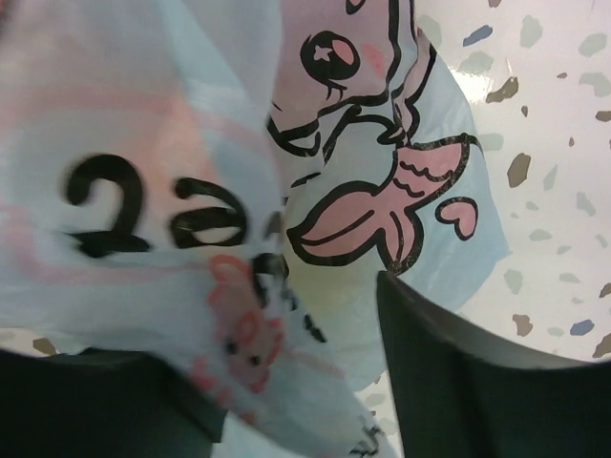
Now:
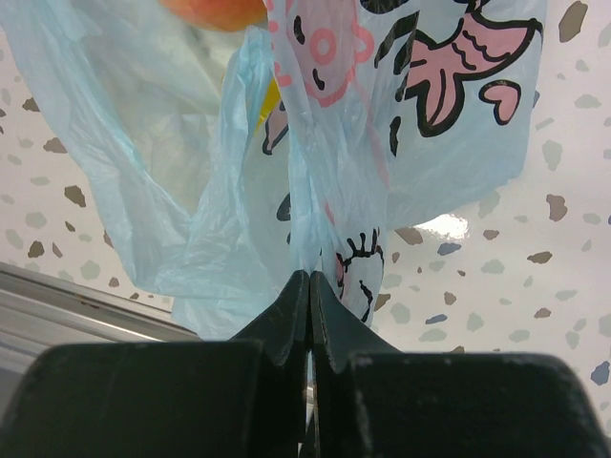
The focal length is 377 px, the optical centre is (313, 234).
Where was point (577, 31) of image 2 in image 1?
[523, 178]
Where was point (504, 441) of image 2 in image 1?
on the gripper
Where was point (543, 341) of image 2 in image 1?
hidden
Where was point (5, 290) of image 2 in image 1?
out of view
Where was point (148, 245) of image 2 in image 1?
hidden
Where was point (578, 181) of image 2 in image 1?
[540, 302]
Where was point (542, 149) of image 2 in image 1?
[505, 277]
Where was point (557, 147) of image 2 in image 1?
[518, 275]
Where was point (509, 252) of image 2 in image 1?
hidden
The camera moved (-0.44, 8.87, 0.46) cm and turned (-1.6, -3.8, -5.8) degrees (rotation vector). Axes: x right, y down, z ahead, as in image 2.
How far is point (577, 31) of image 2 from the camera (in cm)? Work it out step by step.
In image 1: (523, 178)
Lens distortion: small
Without the rotation = (523, 178) rotated by (1.6, 3.8, 5.8) degrees = (563, 188)
Shift in y = 188 - 31 = 157 px
Pixels from centre = 188 - 234 = -46 px
Depth = (focal length × move down - pixels from centre × move ahead) / shift = (377 × 8.87 - (-46) × 0.46) / 157 = (3343.99 - (-21.16)) / 157 = 3365.15 / 157 = 21.4 cm
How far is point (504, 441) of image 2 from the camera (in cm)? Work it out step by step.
In image 1: it moves with the camera, so can't triangulate
Depth ≈ 2.9 cm
